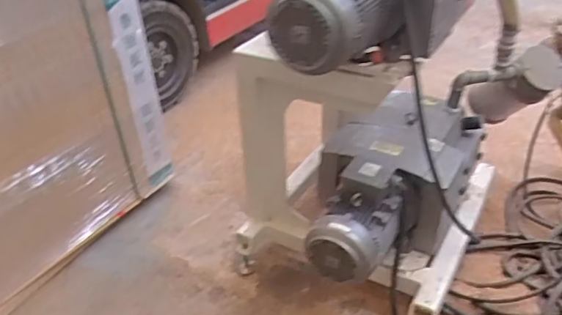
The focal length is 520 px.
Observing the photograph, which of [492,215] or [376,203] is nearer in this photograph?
[376,203]

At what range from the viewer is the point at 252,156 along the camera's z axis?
1.807 m

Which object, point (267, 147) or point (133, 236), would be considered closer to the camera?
point (267, 147)

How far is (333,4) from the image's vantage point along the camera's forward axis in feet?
3.754

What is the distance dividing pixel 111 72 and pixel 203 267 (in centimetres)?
82.2

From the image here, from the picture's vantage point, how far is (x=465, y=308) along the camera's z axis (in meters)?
1.721

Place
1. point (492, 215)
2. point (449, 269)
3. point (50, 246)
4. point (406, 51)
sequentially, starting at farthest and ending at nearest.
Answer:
point (492, 215)
point (50, 246)
point (449, 269)
point (406, 51)

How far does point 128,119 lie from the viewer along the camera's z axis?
2078 mm

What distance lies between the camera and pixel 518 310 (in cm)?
165.7

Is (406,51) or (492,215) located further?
(492,215)

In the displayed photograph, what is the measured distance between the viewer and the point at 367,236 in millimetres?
1521

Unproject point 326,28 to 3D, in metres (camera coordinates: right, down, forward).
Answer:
(0.099, -0.284, 1.146)

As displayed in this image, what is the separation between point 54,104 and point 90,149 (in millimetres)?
283

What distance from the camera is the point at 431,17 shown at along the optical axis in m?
1.352

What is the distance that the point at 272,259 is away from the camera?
199.6 cm

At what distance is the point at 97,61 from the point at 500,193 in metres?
1.741

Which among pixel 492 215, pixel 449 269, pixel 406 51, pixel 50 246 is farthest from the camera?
pixel 492 215

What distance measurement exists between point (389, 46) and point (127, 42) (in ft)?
3.398

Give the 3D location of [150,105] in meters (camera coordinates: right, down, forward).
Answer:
(-0.536, -0.213, 2.146)

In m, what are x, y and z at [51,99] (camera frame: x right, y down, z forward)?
(-0.771, -0.194, 1.754)

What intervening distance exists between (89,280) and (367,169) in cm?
113.5

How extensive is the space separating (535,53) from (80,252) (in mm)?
1869

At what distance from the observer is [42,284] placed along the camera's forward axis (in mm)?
1935
